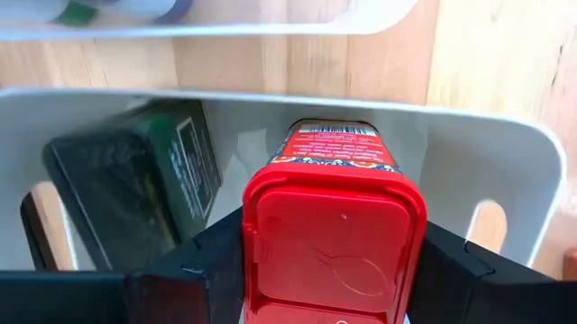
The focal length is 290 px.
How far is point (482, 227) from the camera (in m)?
0.200
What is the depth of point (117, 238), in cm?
9.5
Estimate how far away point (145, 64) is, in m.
0.155
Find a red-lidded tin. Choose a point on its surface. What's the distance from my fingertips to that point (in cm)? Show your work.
Where the fingertips would meet: at (318, 216), depth ≈ 11.0 cm
Red-lidded tin: at (335, 220), depth ≈ 7.3 cm
Ahead = object depth - fingertip depth = 7.3 - 11.0 = -3.7 cm
Right of the fingertips ≈ 0.1 cm
Down from the fingertips ≈ -0.5 cm
Total distance = sqrt(ahead^2 + right^2 + down^2) = sqrt((-3.7)^2 + 0.1^2 + (-0.5)^2) = 3.7 cm
